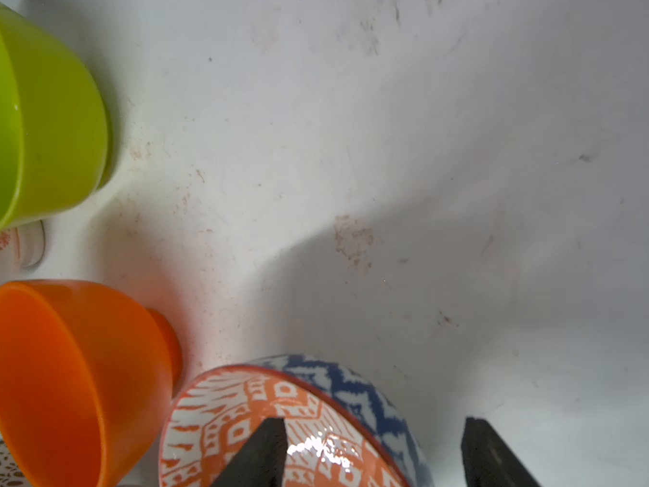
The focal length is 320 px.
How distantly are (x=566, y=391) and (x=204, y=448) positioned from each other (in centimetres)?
14.7

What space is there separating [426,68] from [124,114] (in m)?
0.176

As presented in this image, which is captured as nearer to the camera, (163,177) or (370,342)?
(370,342)

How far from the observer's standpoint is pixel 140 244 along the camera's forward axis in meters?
0.216

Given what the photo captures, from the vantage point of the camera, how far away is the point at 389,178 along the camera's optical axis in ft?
0.436

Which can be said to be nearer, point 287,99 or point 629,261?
point 629,261

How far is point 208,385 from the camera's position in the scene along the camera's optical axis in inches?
4.85

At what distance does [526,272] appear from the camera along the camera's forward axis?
0.362 feet

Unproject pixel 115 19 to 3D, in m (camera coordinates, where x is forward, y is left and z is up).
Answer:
(0.201, 0.114, 0.116)

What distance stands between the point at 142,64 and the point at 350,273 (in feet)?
0.521

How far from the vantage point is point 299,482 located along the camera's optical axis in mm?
162

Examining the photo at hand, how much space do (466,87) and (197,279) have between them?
16.4cm

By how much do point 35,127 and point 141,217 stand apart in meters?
0.061

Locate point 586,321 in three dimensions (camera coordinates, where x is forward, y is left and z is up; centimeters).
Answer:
(10.2, -9.3, -2.6)

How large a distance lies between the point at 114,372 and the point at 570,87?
208 millimetres

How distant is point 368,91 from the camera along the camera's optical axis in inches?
5.25

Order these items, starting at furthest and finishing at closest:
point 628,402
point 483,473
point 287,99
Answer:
point 287,99, point 628,402, point 483,473

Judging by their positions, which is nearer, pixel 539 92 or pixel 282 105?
pixel 539 92

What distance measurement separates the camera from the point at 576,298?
10.3 centimetres

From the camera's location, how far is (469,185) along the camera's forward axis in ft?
0.385

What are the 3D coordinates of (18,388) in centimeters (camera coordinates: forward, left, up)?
(20.5, 16.9, -7.6)

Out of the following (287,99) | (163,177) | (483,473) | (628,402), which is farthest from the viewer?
(163,177)

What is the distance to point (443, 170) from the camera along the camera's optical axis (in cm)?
12.1
